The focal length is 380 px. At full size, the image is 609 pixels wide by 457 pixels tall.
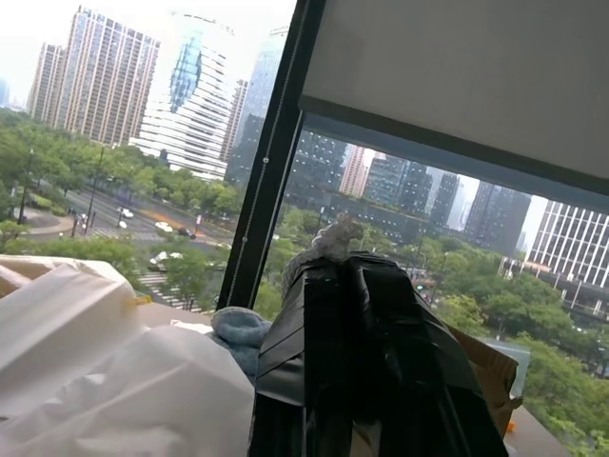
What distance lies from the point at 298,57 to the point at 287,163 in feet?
0.547

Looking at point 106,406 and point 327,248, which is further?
point 106,406

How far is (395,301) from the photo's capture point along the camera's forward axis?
0.221ft

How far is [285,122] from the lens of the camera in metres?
0.606

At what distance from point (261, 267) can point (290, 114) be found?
0.271 metres

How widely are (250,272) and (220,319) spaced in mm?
323

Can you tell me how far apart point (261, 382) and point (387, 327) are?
2.2cm

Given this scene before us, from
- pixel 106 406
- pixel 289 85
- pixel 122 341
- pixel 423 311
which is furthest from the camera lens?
pixel 289 85

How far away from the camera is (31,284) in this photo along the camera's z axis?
13.39 inches

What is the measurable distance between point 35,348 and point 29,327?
2.2 cm

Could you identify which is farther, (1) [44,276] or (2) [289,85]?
(2) [289,85]

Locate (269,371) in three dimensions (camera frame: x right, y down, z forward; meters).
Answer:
(-0.005, 0.023, 0.061)

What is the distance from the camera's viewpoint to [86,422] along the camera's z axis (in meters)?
0.229

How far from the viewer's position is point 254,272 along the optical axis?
68.7 cm

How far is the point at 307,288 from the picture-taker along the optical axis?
0.242 ft

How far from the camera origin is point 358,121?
1.859 ft

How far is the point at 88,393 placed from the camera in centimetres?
24.5

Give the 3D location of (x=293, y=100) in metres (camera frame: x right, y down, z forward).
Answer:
(-0.010, -0.201, 0.590)

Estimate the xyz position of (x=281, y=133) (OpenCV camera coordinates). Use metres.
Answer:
(-0.031, -0.156, 0.617)

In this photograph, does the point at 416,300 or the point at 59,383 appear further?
the point at 59,383

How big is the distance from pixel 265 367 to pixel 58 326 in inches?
12.80

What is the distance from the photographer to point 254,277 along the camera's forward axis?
0.689 m

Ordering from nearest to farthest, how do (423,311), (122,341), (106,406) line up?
(423,311), (106,406), (122,341)
